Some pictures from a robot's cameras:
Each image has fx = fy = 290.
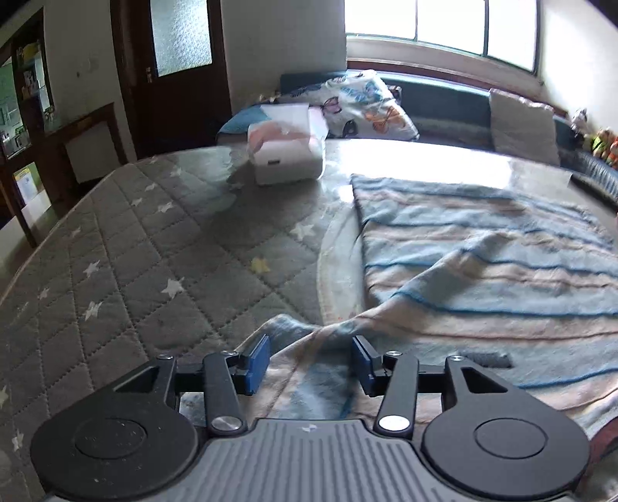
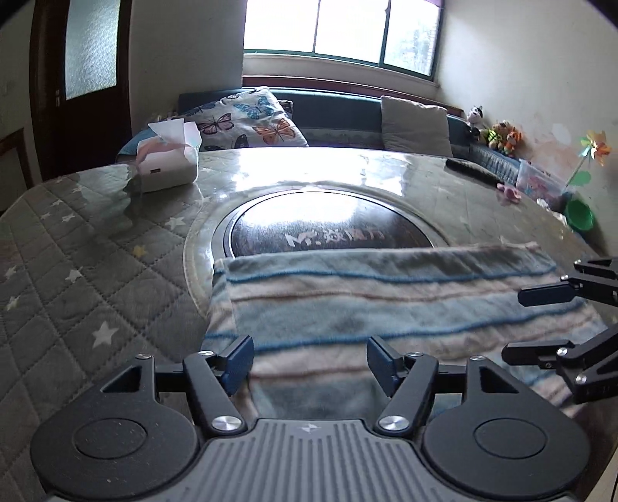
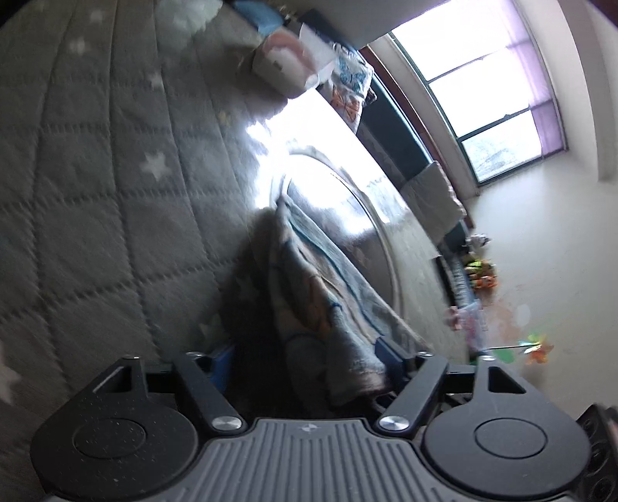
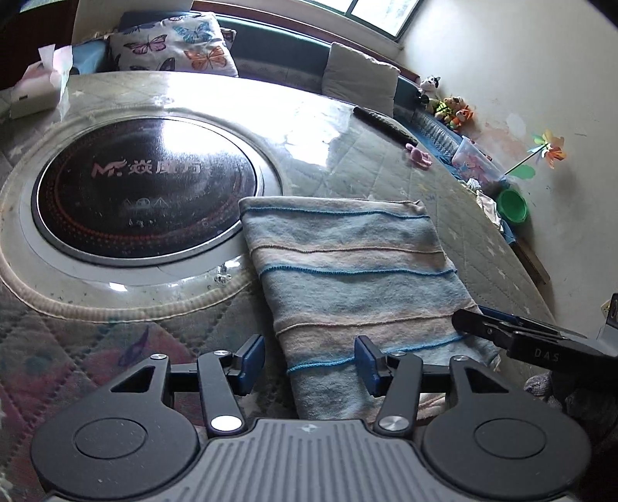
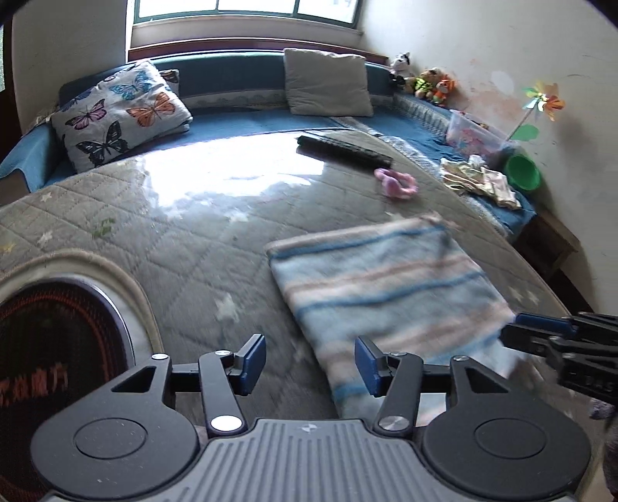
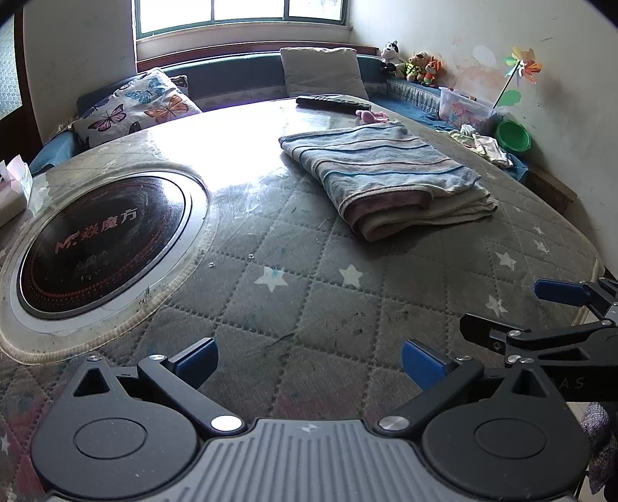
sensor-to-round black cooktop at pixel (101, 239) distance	244 millimetres
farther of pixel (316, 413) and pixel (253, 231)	pixel (253, 231)
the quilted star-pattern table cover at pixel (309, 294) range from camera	206 millimetres
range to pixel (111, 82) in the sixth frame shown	1198 millimetres
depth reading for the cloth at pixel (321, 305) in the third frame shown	173 millimetres
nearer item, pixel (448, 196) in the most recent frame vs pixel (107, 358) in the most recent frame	pixel (107, 358) in the most recent frame
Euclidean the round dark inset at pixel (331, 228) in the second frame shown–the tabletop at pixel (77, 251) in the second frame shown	297 millimetres
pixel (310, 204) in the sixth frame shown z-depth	281 millimetres
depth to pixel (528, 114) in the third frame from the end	1353 millimetres
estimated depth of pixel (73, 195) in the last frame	307 millimetres
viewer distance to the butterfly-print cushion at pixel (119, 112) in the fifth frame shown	942 millimetres
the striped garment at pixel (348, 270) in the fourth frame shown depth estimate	210 millimetres
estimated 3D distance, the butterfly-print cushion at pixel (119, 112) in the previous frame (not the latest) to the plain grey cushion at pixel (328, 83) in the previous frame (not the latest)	1255 millimetres
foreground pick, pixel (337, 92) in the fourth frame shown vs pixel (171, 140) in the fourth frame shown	pixel (171, 140) in the fourth frame shown
